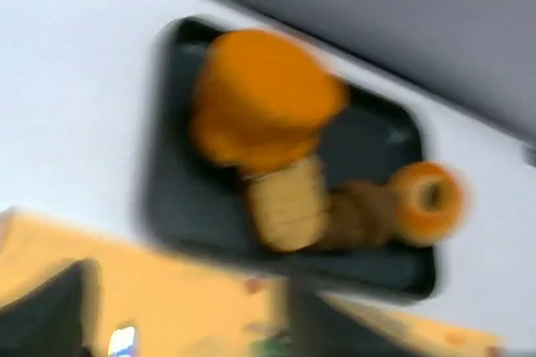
**How far to go forward till I'm level with the black tray located at (195, 204), in mm?**
Roughly 217 millimetres

